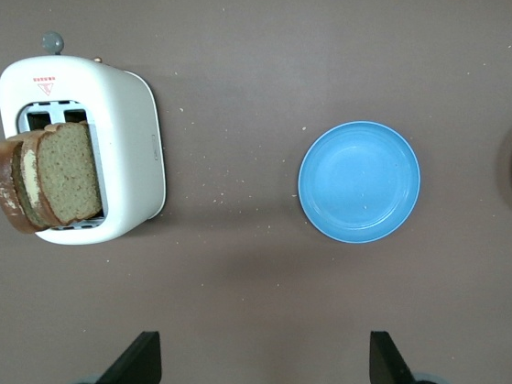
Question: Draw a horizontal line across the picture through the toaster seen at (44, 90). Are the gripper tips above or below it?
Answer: below

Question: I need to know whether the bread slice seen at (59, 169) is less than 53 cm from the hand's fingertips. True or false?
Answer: true

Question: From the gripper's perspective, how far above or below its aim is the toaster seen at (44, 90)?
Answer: 17.0 cm up

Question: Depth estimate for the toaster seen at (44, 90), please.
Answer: 39.5 cm

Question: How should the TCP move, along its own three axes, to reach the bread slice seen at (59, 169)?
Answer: 23.3 cm left, 8.1 cm up and 21.5 cm forward

